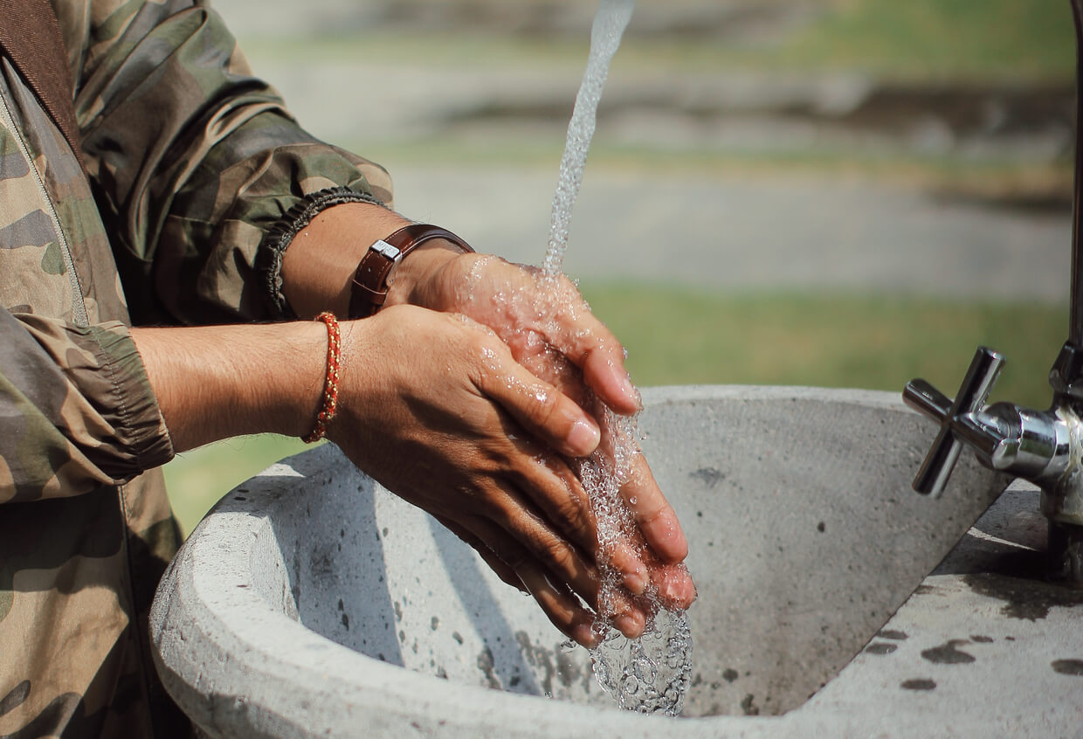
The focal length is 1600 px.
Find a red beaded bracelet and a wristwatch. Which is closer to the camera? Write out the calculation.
Red beaded bracelet: at (329, 379), depth ~ 75.6 cm
Wristwatch: at (388, 262), depth ~ 85.5 cm
Comparison: 75.6 < 85.5
Closer: red beaded bracelet
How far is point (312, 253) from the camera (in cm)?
88.2
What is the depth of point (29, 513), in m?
0.77
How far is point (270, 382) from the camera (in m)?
0.75
